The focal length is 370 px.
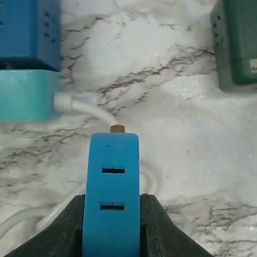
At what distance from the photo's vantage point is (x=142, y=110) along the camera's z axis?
0.878 feet

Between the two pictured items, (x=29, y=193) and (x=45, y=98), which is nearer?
(x=45, y=98)

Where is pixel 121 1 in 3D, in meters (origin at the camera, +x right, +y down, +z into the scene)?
(-0.005, -0.090, 0.267)

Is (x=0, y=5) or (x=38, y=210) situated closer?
(x=0, y=5)

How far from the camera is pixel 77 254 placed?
0.103 metres

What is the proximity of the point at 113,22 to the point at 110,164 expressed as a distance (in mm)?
175

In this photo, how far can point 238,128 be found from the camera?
0.866 feet

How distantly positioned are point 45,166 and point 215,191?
127 mm

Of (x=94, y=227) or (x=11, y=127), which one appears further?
(x=11, y=127)

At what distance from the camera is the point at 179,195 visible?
0.877 feet

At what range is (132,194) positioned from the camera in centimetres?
10.8

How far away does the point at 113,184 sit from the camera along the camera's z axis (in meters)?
0.110

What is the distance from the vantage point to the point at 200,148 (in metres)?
0.266

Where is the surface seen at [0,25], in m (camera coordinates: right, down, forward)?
(-0.073, -0.058, 0.213)

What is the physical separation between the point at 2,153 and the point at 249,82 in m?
0.181

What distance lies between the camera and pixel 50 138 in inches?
10.71

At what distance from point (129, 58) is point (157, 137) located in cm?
6.0

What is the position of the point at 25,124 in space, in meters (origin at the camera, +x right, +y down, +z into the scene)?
(-0.076, -0.002, 0.273)

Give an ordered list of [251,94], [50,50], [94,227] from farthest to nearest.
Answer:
1. [251,94]
2. [50,50]
3. [94,227]

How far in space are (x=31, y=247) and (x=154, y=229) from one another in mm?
34

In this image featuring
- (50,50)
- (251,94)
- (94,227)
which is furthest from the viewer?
(251,94)

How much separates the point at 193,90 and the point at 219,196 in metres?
0.080

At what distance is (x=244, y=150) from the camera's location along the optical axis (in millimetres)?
264
